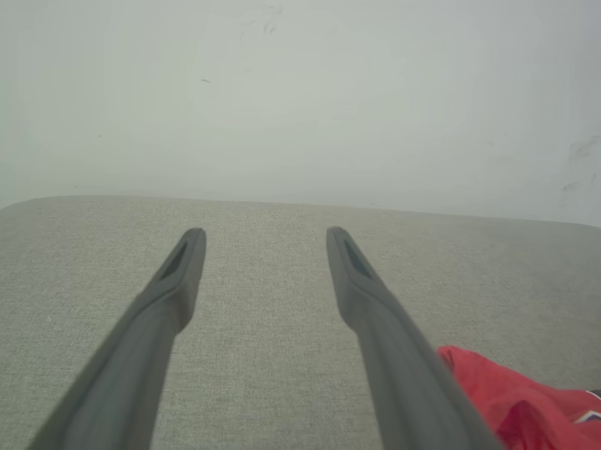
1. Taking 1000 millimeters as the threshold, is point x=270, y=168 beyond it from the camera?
no
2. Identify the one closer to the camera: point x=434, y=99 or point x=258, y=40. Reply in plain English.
Point x=258, y=40 is closer to the camera.
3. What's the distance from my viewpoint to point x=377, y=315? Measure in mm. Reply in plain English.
Its depth is about 73 millimeters.
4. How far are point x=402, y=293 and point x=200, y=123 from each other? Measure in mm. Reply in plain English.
Approximately 469 millimeters.
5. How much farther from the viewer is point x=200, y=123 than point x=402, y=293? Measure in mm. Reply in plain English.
Depth difference is 242 millimeters.
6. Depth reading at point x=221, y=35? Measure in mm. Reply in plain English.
503 millimeters, roughly.
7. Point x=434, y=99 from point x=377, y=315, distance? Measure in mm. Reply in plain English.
That's roughly 650 millimeters.
